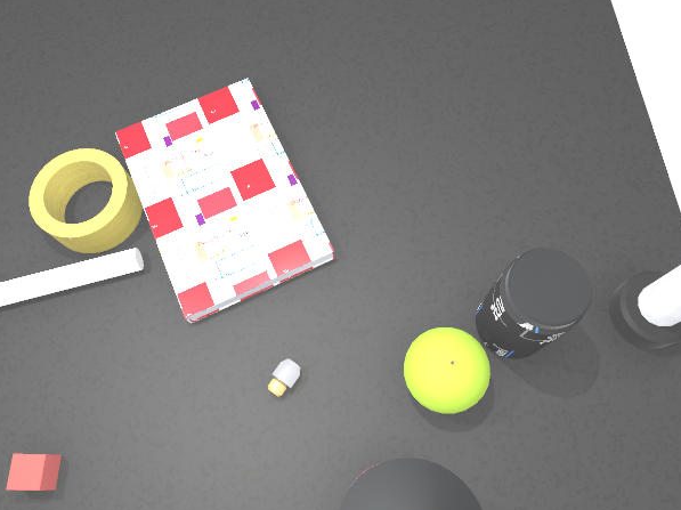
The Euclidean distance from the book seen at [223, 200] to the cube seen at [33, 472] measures 32.4cm.
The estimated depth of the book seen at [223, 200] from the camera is 64.2cm.
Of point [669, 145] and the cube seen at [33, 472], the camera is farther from point [669, 145].
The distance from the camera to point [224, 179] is 65.1cm.
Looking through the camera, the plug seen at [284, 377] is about 57.2cm away.
